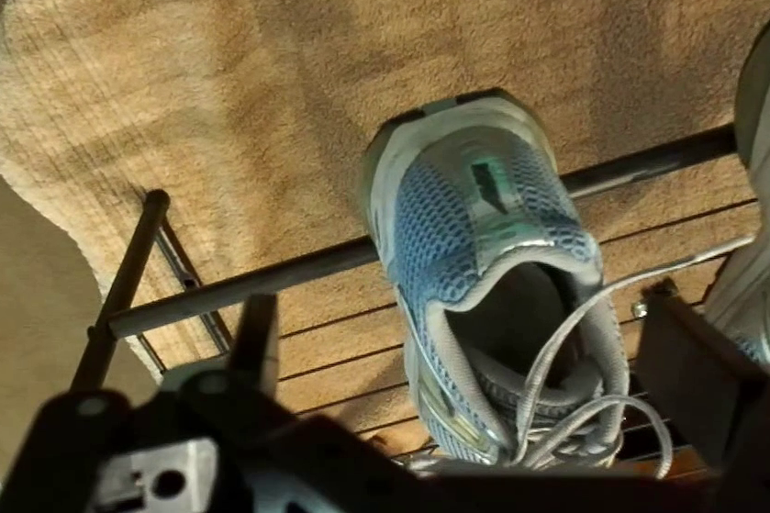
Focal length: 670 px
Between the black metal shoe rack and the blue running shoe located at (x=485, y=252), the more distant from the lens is the black metal shoe rack.
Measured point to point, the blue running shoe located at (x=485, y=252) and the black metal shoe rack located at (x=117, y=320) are 218 mm apart.
